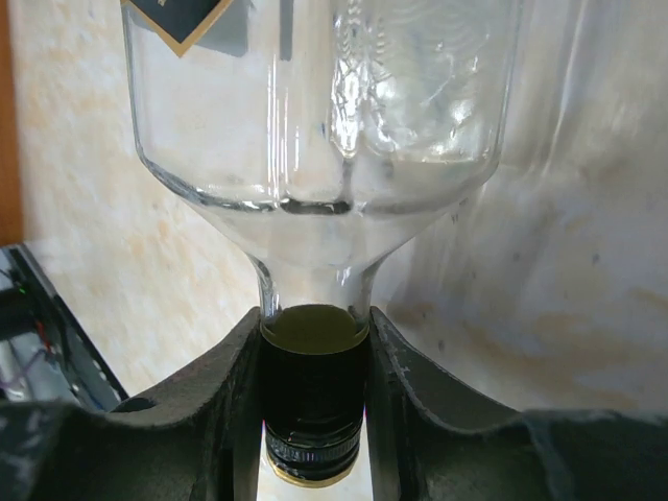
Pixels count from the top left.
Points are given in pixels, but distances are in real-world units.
[INFO] est. distance the spot at x=569, y=364 to the spot at x=130, y=373: 36 centimeters
[INFO] the spot at x=61, y=38 minus the spot at x=449, y=243 depth: 17 centimeters
[INFO] the spot at x=404, y=381 distance to camera: 9 centimeters
[INFO] nearest pick (the spot at x=130, y=373, the spot at x=541, y=171): The spot at x=541, y=171
[INFO] farthest of the spot at x=152, y=222 and the spot at x=569, y=364: The spot at x=152, y=222
